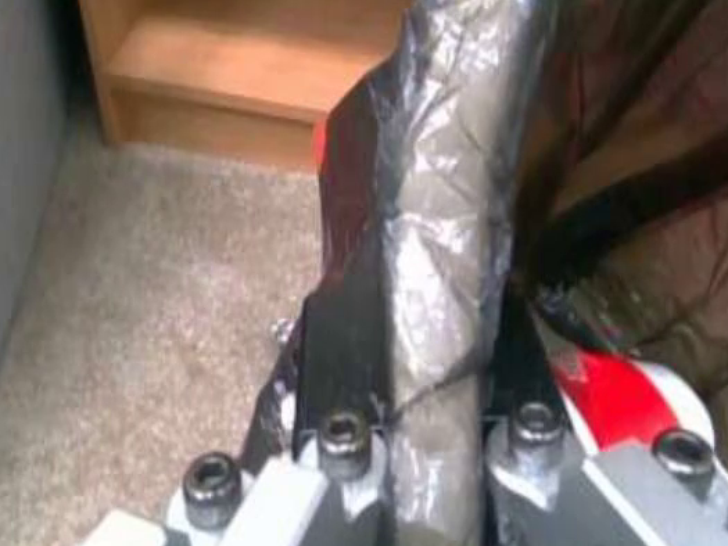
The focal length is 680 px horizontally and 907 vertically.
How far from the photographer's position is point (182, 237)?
61.1 centimetres

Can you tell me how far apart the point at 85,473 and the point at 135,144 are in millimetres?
278

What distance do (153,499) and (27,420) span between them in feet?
0.369

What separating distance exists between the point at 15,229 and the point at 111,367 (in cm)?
11.2

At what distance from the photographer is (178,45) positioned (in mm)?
650

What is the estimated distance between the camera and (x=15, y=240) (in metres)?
0.531

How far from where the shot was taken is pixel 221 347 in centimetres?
55.0

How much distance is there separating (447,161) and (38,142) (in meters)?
0.543

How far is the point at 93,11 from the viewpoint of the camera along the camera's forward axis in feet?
1.911

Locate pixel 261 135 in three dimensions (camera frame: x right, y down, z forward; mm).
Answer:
(-98, -99, 643)

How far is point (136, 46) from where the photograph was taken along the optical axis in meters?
0.641

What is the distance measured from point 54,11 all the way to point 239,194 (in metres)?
0.203

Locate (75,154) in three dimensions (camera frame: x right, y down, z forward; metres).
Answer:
(-0.283, -0.088, 0.655)

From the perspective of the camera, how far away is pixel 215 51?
646 millimetres

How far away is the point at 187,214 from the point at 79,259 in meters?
0.099

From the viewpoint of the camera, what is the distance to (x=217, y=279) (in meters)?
0.587

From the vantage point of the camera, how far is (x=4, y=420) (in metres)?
0.501

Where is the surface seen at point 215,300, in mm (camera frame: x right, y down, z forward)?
(-127, 17, 576)
